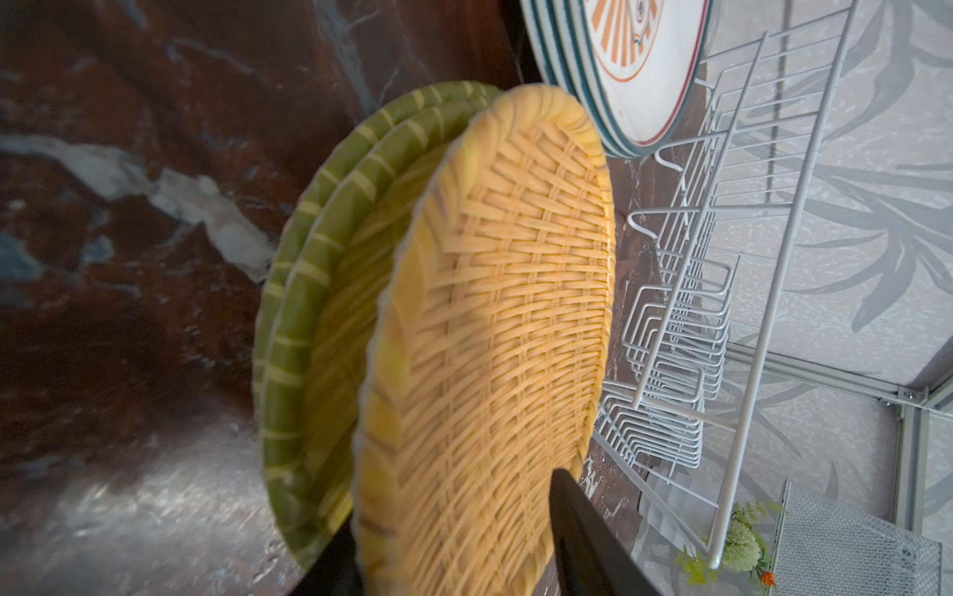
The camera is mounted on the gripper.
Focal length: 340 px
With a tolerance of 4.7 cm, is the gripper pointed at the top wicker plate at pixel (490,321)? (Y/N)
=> Y
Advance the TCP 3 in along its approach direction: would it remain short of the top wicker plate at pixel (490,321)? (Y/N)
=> N
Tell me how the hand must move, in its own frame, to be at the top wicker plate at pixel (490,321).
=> 0.5 cm to the right, then 2.7 cm up, then 4.0 cm forward
